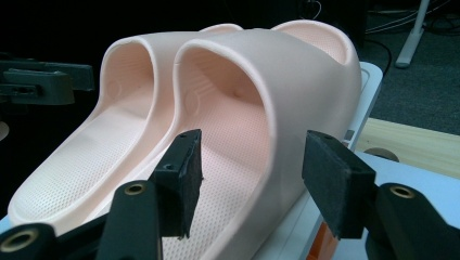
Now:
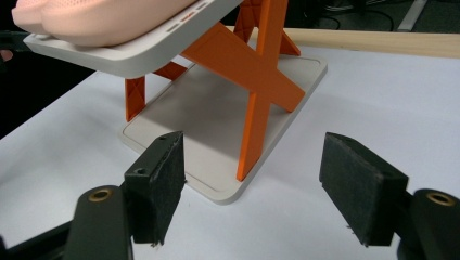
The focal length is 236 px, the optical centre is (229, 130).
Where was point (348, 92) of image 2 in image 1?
hidden
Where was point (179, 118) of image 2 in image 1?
hidden
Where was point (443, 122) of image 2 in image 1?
out of view
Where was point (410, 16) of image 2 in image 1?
[407, 49]
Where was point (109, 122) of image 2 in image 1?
hidden
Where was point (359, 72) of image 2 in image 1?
hidden
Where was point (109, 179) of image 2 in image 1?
out of view
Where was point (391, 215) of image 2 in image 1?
on the gripper
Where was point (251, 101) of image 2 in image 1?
out of view
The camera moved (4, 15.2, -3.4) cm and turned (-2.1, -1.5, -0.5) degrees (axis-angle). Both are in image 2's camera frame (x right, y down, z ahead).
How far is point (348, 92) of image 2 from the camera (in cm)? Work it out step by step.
Match in image 1: hidden, so can't triangulate
Estimated depth ≈ 30.2 cm
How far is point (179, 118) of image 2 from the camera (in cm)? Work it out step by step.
Match in image 1: hidden, so can't triangulate
Estimated depth ≈ 35.4 cm
